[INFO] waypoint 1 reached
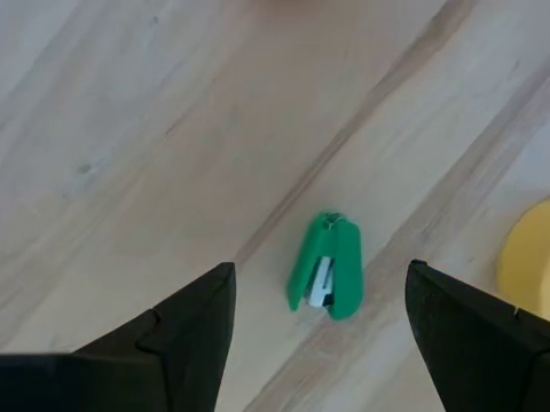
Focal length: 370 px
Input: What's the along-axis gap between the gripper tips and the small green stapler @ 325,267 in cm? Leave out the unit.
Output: 2.5
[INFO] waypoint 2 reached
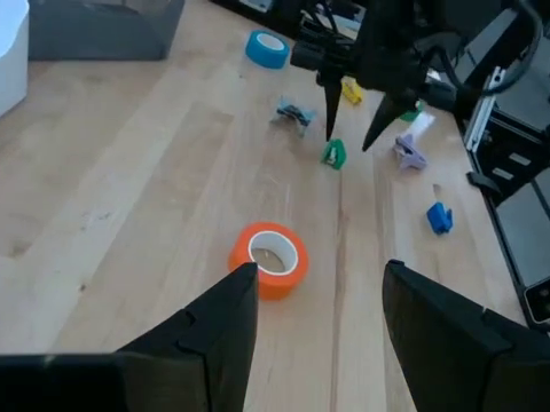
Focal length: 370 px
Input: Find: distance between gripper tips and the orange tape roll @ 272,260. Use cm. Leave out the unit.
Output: 21.7
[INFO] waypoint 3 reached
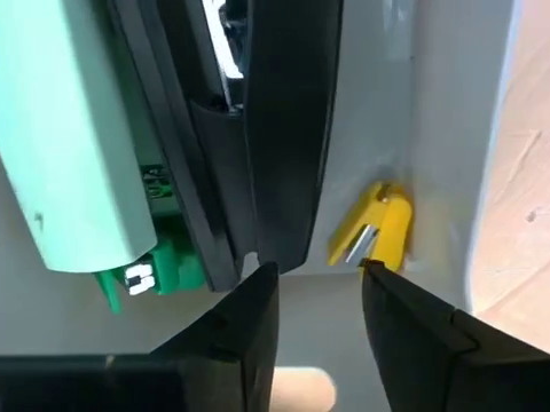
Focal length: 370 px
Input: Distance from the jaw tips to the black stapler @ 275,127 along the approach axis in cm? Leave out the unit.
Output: 0.9
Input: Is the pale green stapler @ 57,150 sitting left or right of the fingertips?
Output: left
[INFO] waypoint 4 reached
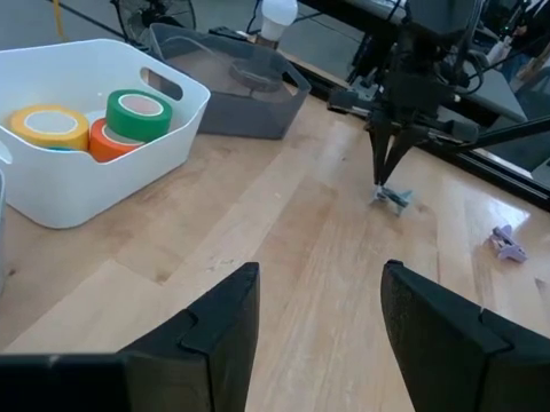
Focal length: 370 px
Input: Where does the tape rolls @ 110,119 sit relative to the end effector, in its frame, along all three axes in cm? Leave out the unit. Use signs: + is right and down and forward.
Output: -17.2, -1.7, +25.3
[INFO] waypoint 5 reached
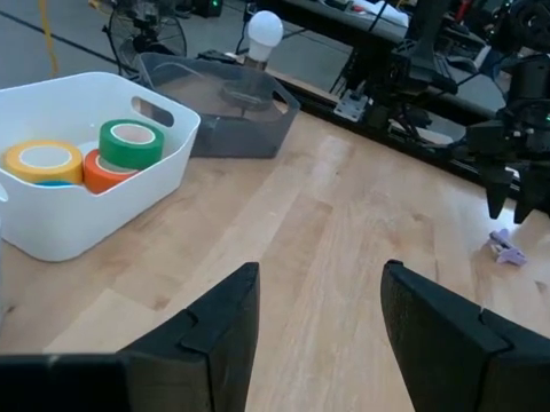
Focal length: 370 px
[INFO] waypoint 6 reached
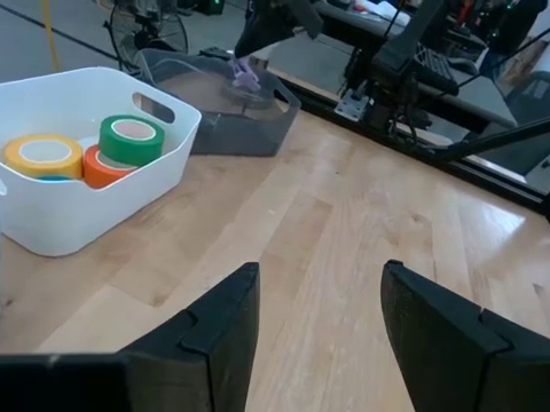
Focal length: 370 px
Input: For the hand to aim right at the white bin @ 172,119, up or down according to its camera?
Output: up
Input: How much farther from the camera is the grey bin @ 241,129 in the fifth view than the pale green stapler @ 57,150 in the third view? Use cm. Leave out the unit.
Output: 37.9
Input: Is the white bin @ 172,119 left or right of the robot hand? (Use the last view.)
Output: left
